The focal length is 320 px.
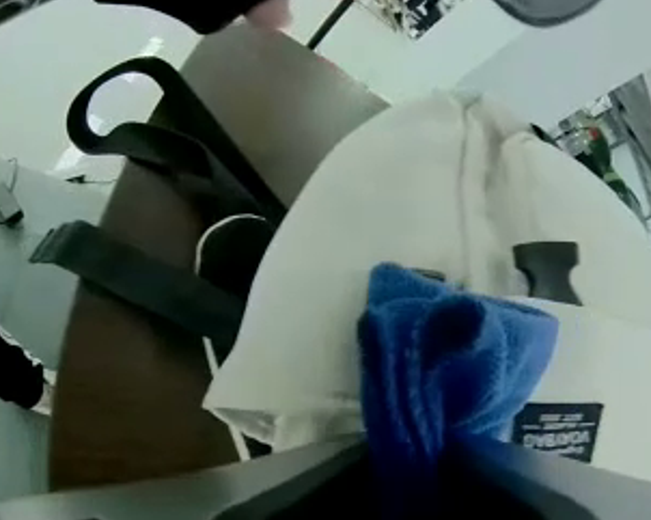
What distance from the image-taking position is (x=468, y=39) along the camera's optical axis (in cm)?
46.7

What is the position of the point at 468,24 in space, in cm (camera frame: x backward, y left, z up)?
(-48.1, -23.7, 43.7)

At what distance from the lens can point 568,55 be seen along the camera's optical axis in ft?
1.229

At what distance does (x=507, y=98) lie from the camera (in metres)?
0.472

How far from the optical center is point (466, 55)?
1.508 feet

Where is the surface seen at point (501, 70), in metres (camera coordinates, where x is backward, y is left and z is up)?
(-0.428, -0.265, 0.313)

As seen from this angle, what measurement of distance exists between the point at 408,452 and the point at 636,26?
25.55 inches

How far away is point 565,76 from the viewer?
40.8 centimetres

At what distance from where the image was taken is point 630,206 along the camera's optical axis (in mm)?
1043

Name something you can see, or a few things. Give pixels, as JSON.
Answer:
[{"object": "backpack", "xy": [341, 260]}, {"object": "bunched blue terry cloth", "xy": [438, 365]}]

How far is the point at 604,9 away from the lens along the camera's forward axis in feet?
0.961

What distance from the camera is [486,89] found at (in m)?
0.464
